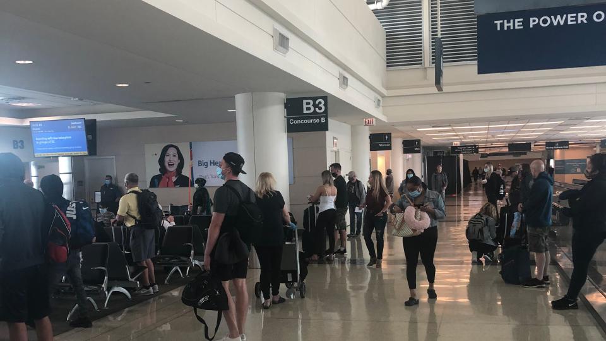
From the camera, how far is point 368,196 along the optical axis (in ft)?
29.0

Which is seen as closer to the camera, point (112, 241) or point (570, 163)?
point (112, 241)

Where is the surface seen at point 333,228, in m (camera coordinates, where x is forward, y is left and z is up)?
(9.35, -0.55, -1.04)

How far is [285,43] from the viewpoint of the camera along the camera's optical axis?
7.42m

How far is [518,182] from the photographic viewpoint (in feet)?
32.0

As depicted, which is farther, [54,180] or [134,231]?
[134,231]

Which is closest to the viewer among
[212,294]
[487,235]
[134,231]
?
[212,294]

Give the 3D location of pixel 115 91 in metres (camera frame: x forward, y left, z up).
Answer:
(9.00, 3.22, 1.35)

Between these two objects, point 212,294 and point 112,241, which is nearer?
point 212,294

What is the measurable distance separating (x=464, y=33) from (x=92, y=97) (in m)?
11.3

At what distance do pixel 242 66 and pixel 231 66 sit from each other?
0.14m

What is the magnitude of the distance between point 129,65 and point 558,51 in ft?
16.6

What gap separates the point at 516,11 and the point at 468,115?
1046 cm

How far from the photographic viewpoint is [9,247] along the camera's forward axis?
13.2 ft

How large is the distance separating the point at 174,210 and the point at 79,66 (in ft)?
23.6

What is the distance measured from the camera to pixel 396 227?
20.2ft

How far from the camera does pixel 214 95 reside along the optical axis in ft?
31.4

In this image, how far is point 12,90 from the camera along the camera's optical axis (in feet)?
34.5

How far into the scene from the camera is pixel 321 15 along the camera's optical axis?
30.9 ft

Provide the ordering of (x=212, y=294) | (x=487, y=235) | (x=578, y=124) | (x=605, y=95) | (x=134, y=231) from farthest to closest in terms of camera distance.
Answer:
(x=578, y=124) → (x=605, y=95) → (x=487, y=235) → (x=134, y=231) → (x=212, y=294)

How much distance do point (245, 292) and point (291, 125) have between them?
4.60 meters

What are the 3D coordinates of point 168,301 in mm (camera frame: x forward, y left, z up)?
(6996, 1801, -1750)

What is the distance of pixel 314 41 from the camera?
28.3 feet
